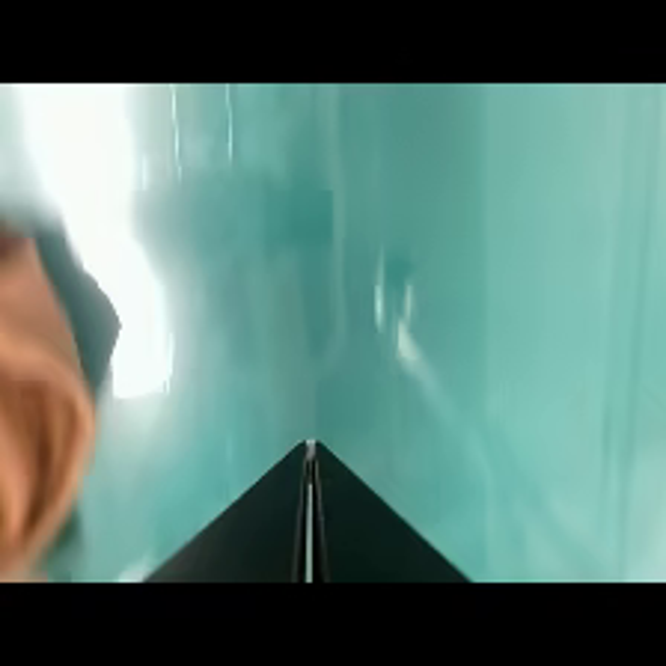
Please tell me the depth of the point at 438,376 as seen from the camera. Measure in millimeters.
About 283 mm.

Please tell me the depth of the point at 566,197 as seen from the camera. Measure in millimeters.
About 260 mm.

Please tell me the depth of the point at 432,307 as seen from the camera. Measure in millimeters.
About 271 mm.

Please tell me the depth of the point at 144,414 as seen from the camera. Measure in millimeters.
About 273 mm.

Please tell me the depth of the point at 81,114 as seen from the camera. Measure in millimeters.
About 228 mm.

Please tell me the depth of the point at 515,266 as seen from the camera. Measure in millimeters.
About 269 mm.

distance from camera to the point at 316,173? Measure in millimeters.
Approximately 246 mm.

Find the real distance, not the image one, between the point at 566,197 and the point at 432,307. Measure in millimeters.
Around 62 mm, point to point.

